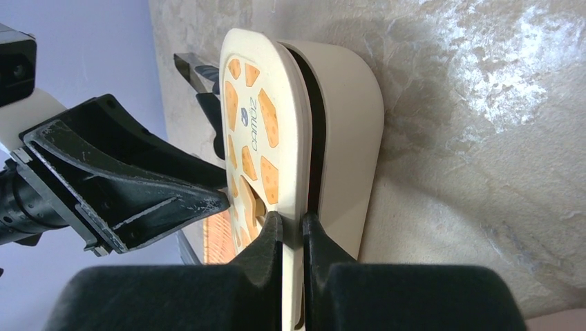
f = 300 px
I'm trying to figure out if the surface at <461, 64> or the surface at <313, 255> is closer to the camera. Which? The surface at <313, 255>.
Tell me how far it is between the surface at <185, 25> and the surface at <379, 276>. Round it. Approximately 17 inches.
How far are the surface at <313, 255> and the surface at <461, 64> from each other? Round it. Approximately 4 inches.
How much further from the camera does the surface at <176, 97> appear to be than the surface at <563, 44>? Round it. Approximately 16 inches.
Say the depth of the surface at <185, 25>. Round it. Approximately 15 inches.
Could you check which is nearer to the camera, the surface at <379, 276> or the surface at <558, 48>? The surface at <379, 276>.
